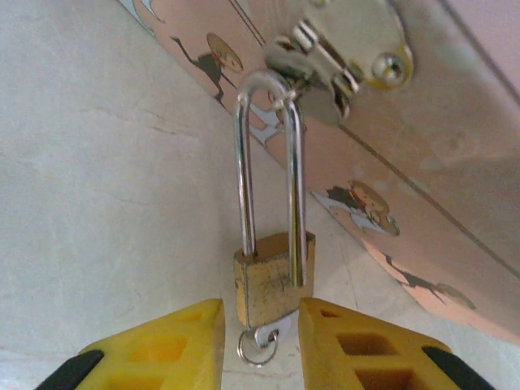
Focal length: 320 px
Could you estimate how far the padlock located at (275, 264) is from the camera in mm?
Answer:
100 mm from the camera.
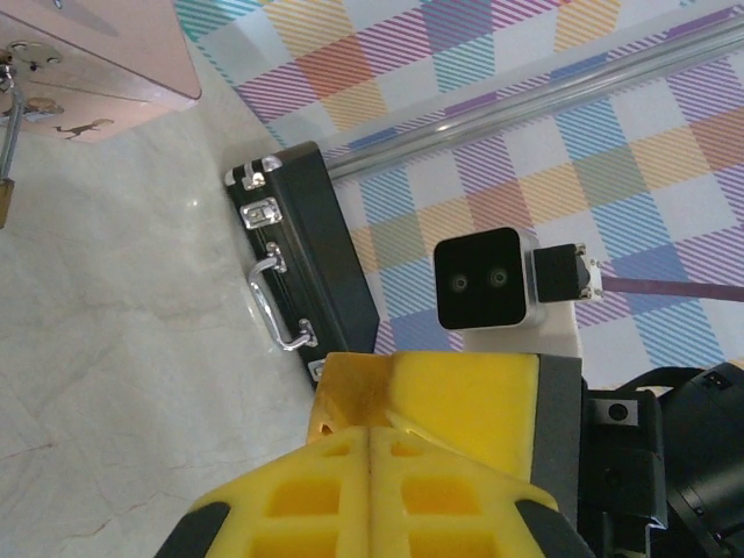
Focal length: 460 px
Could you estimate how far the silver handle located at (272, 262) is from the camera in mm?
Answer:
484 mm from the camera.
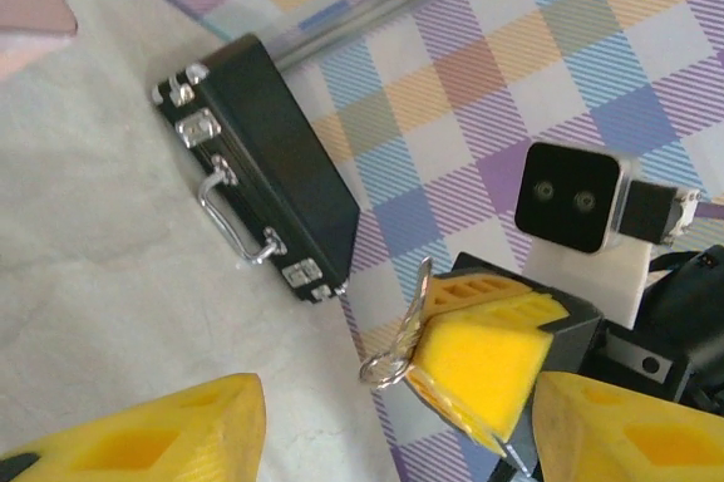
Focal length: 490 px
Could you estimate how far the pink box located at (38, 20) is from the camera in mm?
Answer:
272 mm from the camera.
